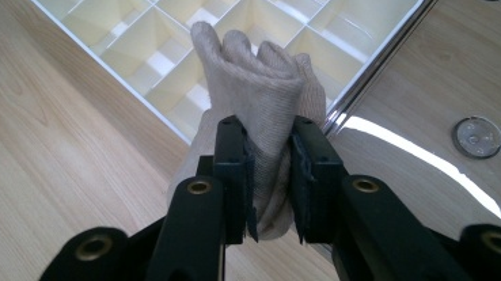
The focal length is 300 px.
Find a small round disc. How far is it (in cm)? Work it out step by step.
Location: (477, 139)
Edge pixels: (477, 117), (477, 158)
Span in the image = 158 - 117 = 41 px
True span ≈ 3.5 cm
Depth = focal length * true span / span in the image = 300 * 3.5 / 41 = 25.6 cm
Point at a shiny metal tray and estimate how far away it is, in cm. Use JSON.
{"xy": [429, 69], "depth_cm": 26.4}
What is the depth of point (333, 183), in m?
0.072
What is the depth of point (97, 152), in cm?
27.2
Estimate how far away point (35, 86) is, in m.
0.300
